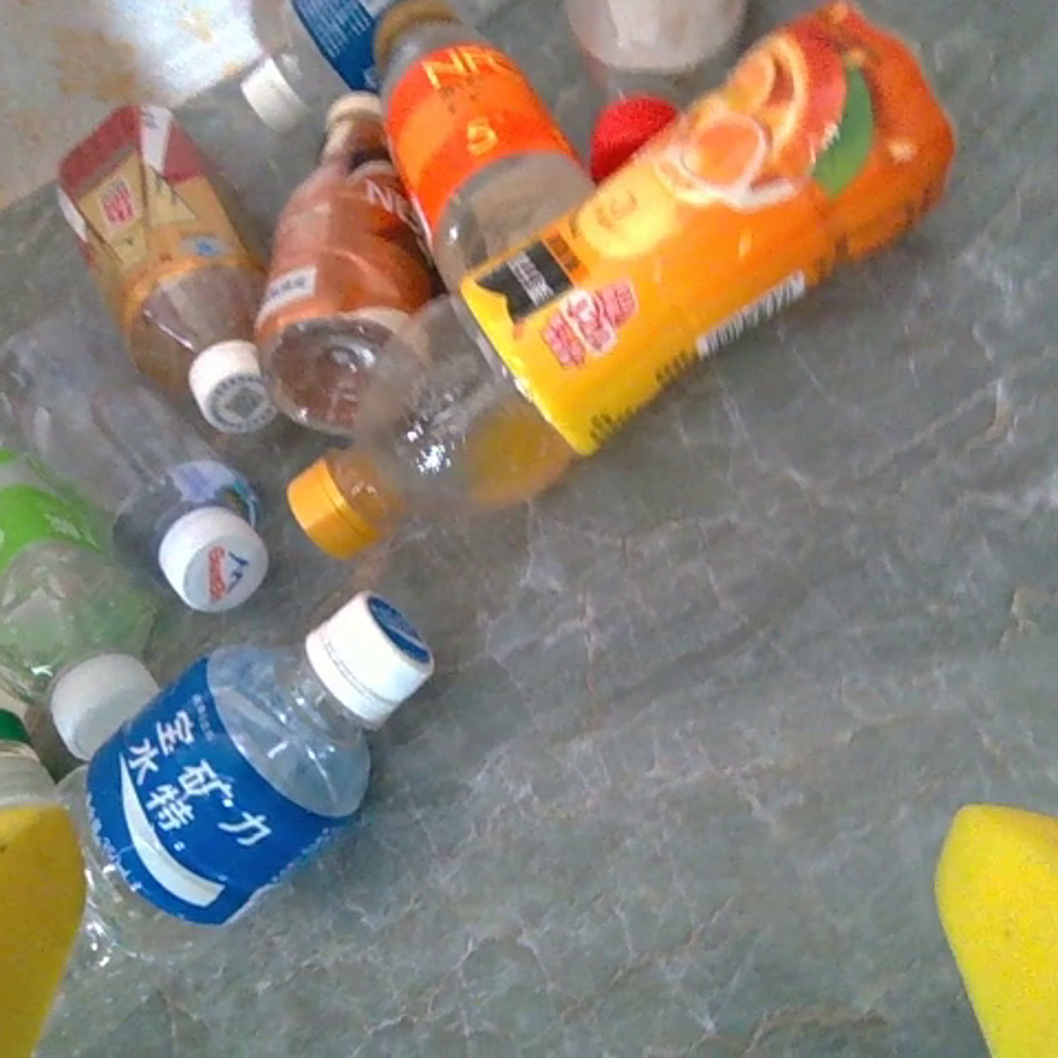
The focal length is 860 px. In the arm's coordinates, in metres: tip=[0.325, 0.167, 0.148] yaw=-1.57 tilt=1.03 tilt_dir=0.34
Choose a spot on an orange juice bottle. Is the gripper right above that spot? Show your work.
Orange juice bottle: at (719, 221)
Spot straight below the gripper: (786, 914)
Offset right in the image ≈ 0.019 m, after correcting for the viewing angle (in raw pixels, the point is left of the landing spot)
Offset up in the image ≈ 0.157 m
Image right, in the arm's axes = (cos(yaw), sin(yaw)) = (cos(-1.57), sin(-1.57)) = (0.001, -1.000)
Image up, in the arm's axes = (-sin(yaw), cos(yaw)) = (1.000, 0.001)
Move = offset right × image right + offset up × image up = 0.019 × (0.001, -1.000) + 0.157 × (1.000, 0.001) = (0.157, -0.019) m
Goal = tip + move = (0.325, 0.167) + (0.157, -0.019) = (0.482, 0.148) m
Length of the move = √(0.157² + (-0.019)²) = 0.158 m
Lined up (within 0.02 m)? 0.158 ≥ 0.02, so no
